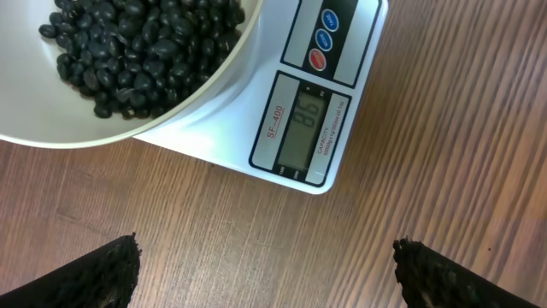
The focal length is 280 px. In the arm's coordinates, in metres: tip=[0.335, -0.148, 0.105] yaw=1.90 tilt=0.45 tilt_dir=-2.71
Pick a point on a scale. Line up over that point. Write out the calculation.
Scale: pixel (268, 131)
Spot straight below the gripper: (280, 198)
Error right in the picture: about -0.008 m
Error up in the picture: about 0.049 m
Picture right, in the arm's axes = (cos(yaw), sin(yaw)) = (cos(1.90), sin(1.90)) = (-0.323, 0.946)
Picture up, in the arm's axes = (-sin(yaw), cos(yaw)) = (-0.946, -0.323)
Move = error right * picture right + error up * picture up = -0.008 * (-0.323, 0.946) + 0.049 * (-0.946, -0.323) = (-0.044, -0.023) m
Target = tip + move = (0.335, -0.148) + (-0.044, -0.023) = (0.291, -0.171) m
Length of the move = sqrt((-0.044)^2 + (-0.023)^2) = 0.050 m
Lined up already (within 0.02 m)? 0.050 >= 0.02, so no
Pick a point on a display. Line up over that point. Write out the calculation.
Display: pixel (308, 114)
Spot straight below the gripper: (280, 198)
Error right in the picture: about 0.019 m
Error up in the picture: about 0.061 m
Picture right, in the arm's axes = (cos(yaw), sin(yaw)) = (cos(1.90), sin(1.90)) = (-0.323, 0.946)
Picture up, in the arm's axes = (-sin(yaw), cos(yaw)) = (-0.946, -0.323)
Move = error right * picture right + error up * picture up = 0.019 * (-0.323, 0.946) + 0.061 * (-0.946, -0.323) = (-0.064, -0.002) m
Target = tip + move = (0.335, -0.148) + (-0.064, -0.002) = (0.271, -0.150) m
Length of the move = sqrt((-0.064)^2 + (-0.002)^2) = 0.064 m
Lined up already (within 0.02 m)? 0.064 >= 0.02, so no
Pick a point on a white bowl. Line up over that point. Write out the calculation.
White bowl: pixel (48, 119)
Spot straight below the gripper: (280, 198)
Error right in the picture: about -0.115 m
Error up in the picture: about 0.050 m
Picture right, in the arm's axes = (cos(yaw), sin(yaw)) = (cos(1.90), sin(1.90)) = (-0.323, 0.946)
Picture up, in the arm's axes = (-sin(yaw), cos(yaw)) = (-0.946, -0.323)
Move = error right * picture right + error up * picture up = -0.115 * (-0.323, 0.946) + 0.050 * (-0.946, -0.323) = (-0.010, -0.125) m
Target = tip + move = (0.335, -0.148) + (-0.010, -0.125) = (0.325, -0.273) m
Length of the move = sqrt((-0.010)^2 + (-0.125)^2) = 0.125 m
Lined up already (within 0.02 m)? 0.125 >= 0.02, so no
